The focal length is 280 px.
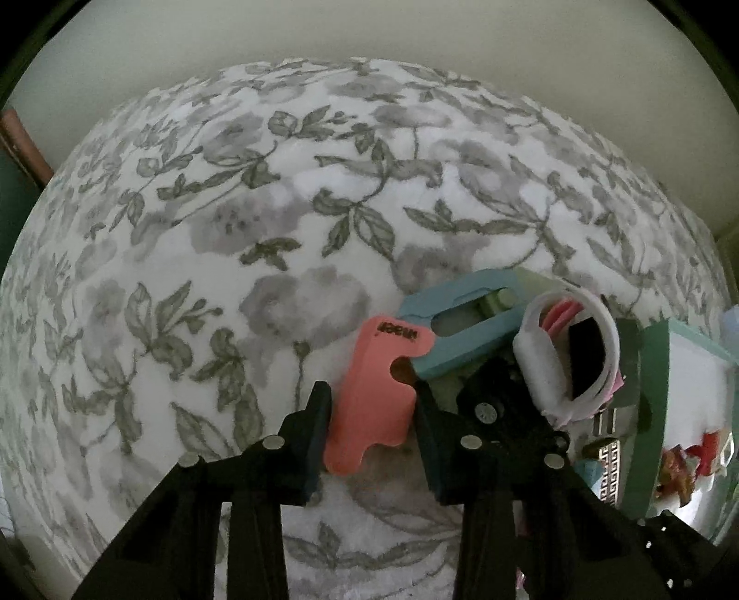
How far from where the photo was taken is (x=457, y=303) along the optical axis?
13.0 cm

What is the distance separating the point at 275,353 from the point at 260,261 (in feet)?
0.18

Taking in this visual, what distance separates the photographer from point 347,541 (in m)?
0.11

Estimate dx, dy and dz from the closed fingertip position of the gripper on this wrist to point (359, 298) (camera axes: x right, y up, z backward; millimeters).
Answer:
(-4, 44, -13)

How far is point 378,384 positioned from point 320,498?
6.4 centimetres

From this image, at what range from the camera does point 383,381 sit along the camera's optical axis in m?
0.11

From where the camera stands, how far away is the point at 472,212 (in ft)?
0.53

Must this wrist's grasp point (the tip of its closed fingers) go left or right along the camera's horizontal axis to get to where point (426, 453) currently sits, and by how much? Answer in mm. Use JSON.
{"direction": "right", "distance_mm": 20}

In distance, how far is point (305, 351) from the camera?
135 millimetres

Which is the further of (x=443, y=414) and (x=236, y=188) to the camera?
(x=236, y=188)

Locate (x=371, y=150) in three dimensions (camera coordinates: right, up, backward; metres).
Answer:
(0.002, 0.119, -0.178)

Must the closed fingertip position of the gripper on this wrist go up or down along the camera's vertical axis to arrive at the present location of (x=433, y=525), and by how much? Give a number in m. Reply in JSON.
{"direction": "down", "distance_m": 0.067}

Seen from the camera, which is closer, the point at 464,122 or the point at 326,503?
the point at 326,503

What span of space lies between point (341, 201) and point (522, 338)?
126 mm

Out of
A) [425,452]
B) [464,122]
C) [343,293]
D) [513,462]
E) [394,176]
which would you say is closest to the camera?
[513,462]

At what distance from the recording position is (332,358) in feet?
0.44

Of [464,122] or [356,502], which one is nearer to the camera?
[356,502]

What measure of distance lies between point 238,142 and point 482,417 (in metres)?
0.26

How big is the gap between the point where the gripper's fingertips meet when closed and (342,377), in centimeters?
1.3

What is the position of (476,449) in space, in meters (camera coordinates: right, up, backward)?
(0.032, -0.039, -0.073)

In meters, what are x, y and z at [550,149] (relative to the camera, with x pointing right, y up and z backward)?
(0.172, 0.158, -0.192)

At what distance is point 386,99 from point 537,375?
0.25 meters

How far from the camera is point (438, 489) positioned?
68 mm

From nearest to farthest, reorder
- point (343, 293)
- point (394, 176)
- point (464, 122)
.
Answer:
point (343, 293), point (394, 176), point (464, 122)

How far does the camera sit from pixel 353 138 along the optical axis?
0.18 m

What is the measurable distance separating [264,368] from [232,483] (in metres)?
0.07

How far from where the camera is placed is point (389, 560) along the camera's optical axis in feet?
0.34
